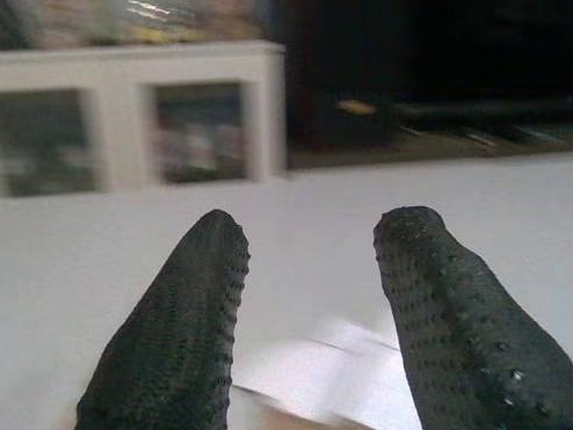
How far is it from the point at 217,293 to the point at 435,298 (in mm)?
33

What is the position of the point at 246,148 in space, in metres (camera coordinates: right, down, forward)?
(-0.099, -0.161, 1.135)

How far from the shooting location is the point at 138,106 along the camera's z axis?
1.014m

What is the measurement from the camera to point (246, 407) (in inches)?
9.89

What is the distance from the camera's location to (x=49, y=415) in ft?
0.830

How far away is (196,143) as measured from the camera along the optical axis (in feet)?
3.665

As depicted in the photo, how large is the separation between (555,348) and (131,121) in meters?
1.059

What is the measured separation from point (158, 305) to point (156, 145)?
105.4 centimetres

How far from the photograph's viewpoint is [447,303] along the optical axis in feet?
0.222

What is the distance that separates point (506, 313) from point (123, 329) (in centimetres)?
5.3

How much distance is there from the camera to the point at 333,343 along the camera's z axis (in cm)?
29.0

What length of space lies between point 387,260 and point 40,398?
0.251 m

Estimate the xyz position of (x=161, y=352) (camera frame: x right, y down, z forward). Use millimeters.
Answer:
(-16, 18, 60)

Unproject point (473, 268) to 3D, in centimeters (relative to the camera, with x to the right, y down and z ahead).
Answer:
(2.8, 0.8, 7.1)

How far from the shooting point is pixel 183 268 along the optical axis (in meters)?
0.073

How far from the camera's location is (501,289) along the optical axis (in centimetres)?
6.9

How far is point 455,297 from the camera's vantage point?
0.067 meters

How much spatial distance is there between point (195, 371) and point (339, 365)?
0.710ft
